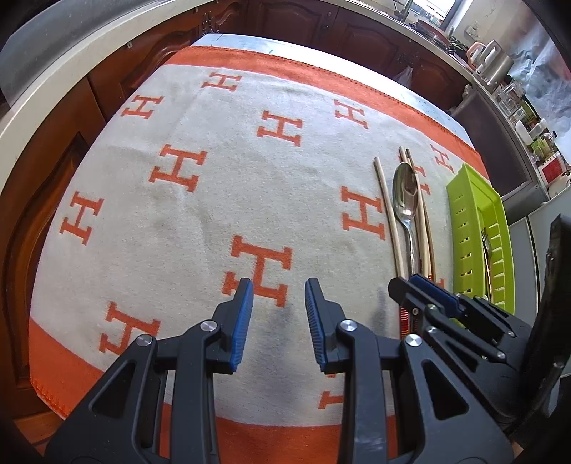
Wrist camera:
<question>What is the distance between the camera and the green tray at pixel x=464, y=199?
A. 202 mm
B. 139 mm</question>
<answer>A</answer>
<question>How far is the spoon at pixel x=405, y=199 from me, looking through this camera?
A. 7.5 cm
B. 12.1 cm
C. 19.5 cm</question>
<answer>C</answer>
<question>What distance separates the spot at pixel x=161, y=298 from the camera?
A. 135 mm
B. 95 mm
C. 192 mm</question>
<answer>A</answer>
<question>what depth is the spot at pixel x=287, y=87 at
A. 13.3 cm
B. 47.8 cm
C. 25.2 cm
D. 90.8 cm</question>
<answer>C</answer>
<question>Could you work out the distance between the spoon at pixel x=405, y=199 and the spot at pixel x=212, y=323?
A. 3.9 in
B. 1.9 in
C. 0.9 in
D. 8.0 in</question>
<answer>D</answer>
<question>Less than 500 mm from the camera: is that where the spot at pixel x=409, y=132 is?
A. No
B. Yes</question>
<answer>B</answer>
